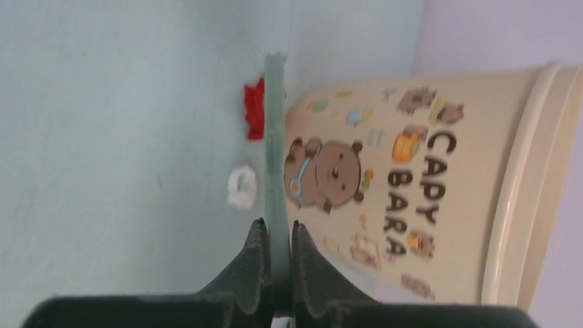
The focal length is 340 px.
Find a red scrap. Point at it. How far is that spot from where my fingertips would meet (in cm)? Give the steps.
Where the fingertips would meet: at (282, 228), depth ≈ 14.9 cm
Red scrap: at (253, 109), depth ≈ 33.7 cm
Forward = object depth − fingertip depth = 33.7 − 14.9 = 18.8 cm
Right of the fingertips ≈ -3.1 cm
Down from the fingertips ≈ -9.6 cm
Straight-line distance = √(forward² + right² + down²) = √(18.8² + (-3.1)² + (-9.6)²) = 21.3 cm
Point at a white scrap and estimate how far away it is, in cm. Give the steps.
Pixel: (242, 187)
Opposite edges: (241, 209), (243, 165)
Apparent size = √((243 − 241)² + (209 − 165)²) = 44 px
Physical size ≈ 4.7 cm
Distance from the camera = focal length × physical size / apparent size = 340 × 4.7 / 44 = 36.3 cm
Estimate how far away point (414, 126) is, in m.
0.26
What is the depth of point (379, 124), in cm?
28.3
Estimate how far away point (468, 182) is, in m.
0.23
